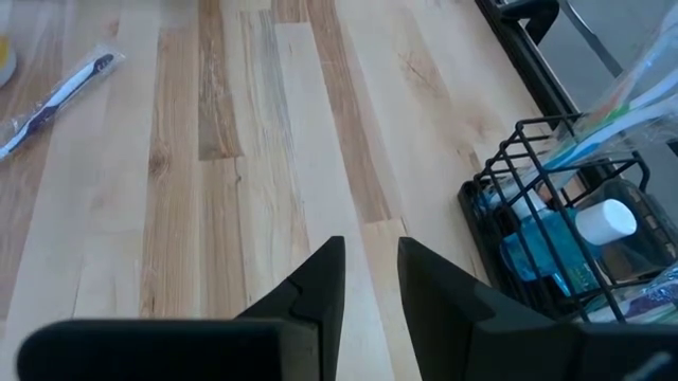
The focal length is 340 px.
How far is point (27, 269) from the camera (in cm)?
25.8
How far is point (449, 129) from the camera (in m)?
0.35
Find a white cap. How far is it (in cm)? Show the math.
Position in the image: (606, 222)
Edges: (598, 203), (613, 240)
Size in pixels = sqrt((613 - 598)^2 + (240 - 203)^2) = 40 px
Actual size ≈ 2.3 cm
Depth = focal length * actual size / size in pixels = 340 * 2.3 / 40 = 19.5 cm
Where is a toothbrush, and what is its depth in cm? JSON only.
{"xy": [92, 69], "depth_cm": 35.0}
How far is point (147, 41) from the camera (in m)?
0.38
